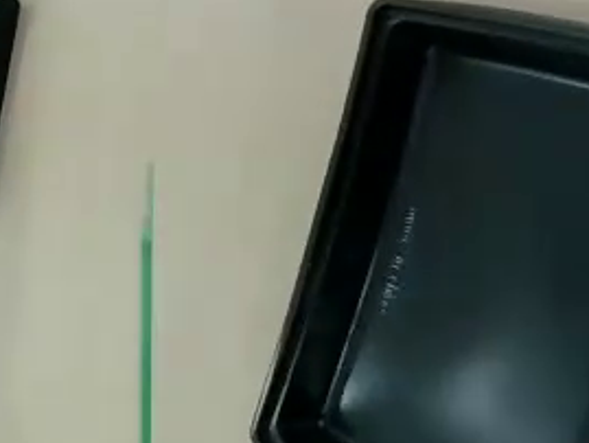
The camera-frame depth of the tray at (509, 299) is 28 cm.
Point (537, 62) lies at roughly 27 cm from the camera.
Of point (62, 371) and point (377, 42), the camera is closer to point (377, 42).
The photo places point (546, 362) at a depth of 27 cm.
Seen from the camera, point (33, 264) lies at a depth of 54 cm.
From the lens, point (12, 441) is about 55 cm away.
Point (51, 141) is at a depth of 54 cm.
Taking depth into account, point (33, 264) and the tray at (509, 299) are 37 cm apart.
